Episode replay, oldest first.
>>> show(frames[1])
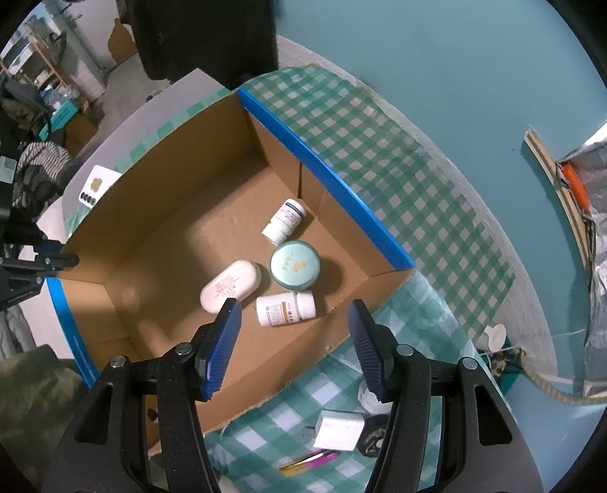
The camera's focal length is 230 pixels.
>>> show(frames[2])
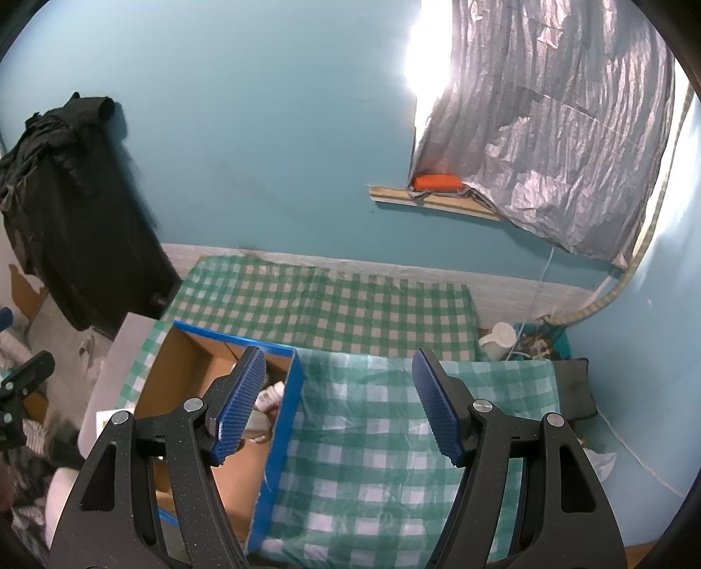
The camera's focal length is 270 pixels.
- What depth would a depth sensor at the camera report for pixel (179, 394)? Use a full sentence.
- Pixel (179, 394) appears at a camera distance of 0.406 meters.
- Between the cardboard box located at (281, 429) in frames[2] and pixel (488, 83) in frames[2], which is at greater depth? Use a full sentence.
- Between the cardboard box located at (281, 429) in frames[2] and pixel (488, 83) in frames[2], the one lying at greater depth is pixel (488, 83) in frames[2].
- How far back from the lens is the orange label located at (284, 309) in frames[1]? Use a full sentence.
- The distance from the camera to the orange label located at (284, 309) in frames[1] is 0.223 meters.
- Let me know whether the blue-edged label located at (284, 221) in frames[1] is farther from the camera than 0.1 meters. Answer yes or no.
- Yes.
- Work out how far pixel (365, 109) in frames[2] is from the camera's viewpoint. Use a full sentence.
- As far as I can tell, pixel (365, 109) in frames[2] is 0.590 meters from the camera.
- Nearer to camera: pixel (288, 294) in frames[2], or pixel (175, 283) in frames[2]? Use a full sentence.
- Of pixel (288, 294) in frames[2] and pixel (175, 283) in frames[2], the one in front from the camera's view is pixel (288, 294) in frames[2].
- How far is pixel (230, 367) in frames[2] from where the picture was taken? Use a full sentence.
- Pixel (230, 367) in frames[2] sits 0.459 meters from the camera.
